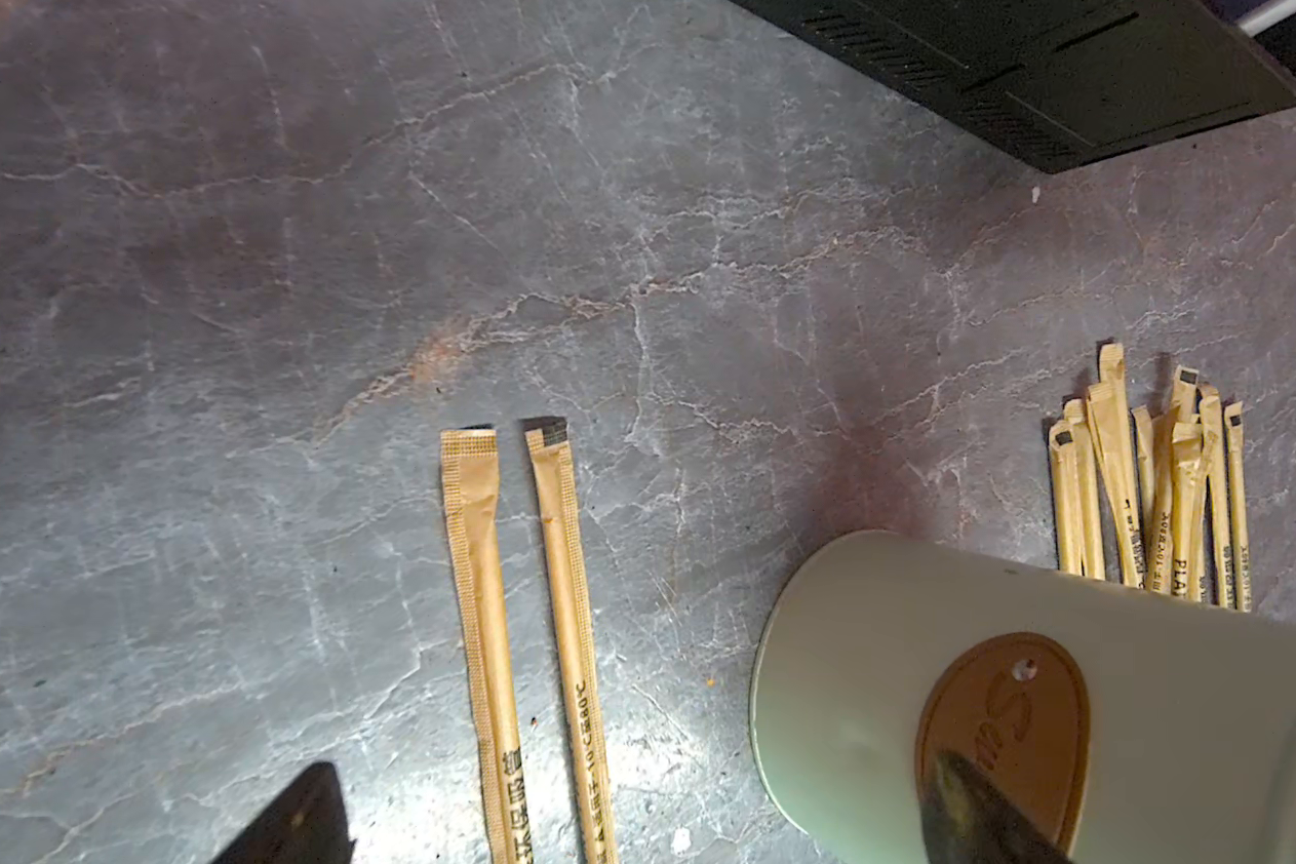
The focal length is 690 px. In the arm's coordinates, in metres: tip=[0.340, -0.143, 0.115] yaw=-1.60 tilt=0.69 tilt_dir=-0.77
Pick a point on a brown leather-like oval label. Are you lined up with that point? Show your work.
Brown leather-like oval label: at (1007, 714)
Where the gripper would land if it went straight down: (449, 609)
Offset right in the picture ≈ 0.109 m
Offset up in the picture ≈ -0.019 m
Picture right, in the arm's axes = (cos(yaw), sin(yaw)) = (cos(-1.60), sin(-1.60)) = (-0.029, -1.000)
Picture up, in the arm's axes = (-sin(yaw), cos(yaw)) = (1.000, -0.029)
Move = offset right × picture right + offset up × picture up = 0.109 × (-0.029, -1.000) + (-0.019) × (1.000, -0.029) = (-0.022, -0.108) m
New position = tip + move = (0.340, -0.143) + (-0.022, -0.108) = (0.318, -0.251) m
Distance to move = √((-0.022)² + (-0.108)²) = 0.110 m
Lined up (within 0.02 m)? 0.110 ≥ 0.02, so no
